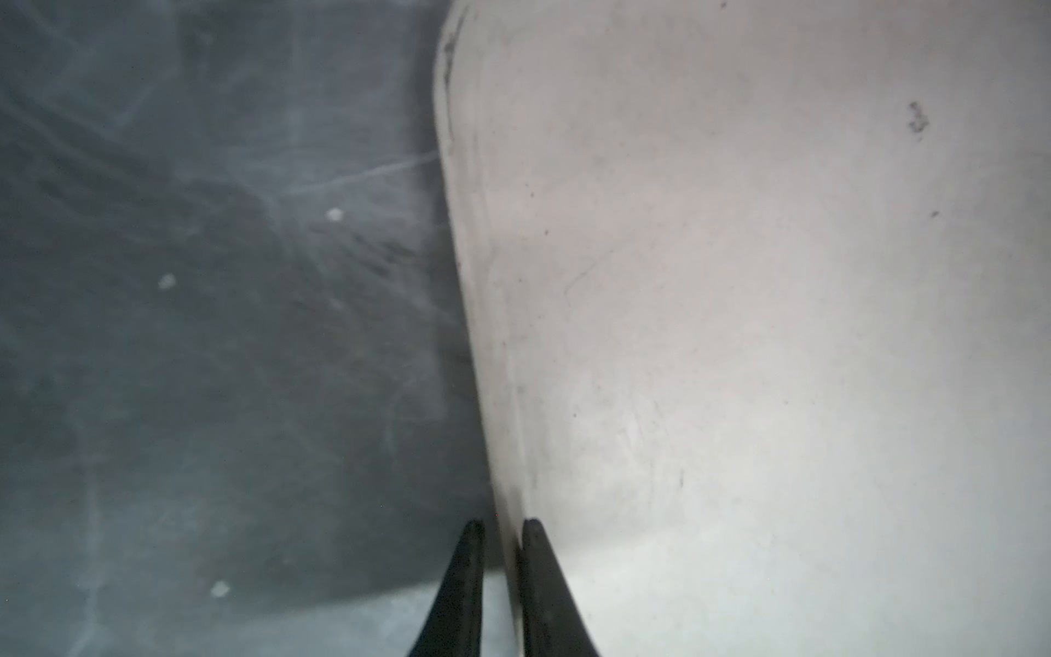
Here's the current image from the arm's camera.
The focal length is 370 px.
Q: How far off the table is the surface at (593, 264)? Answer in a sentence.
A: The surface at (593, 264) is 0.0 cm above the table.
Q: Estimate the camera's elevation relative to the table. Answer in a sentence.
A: The camera is 8.9 cm above the table.
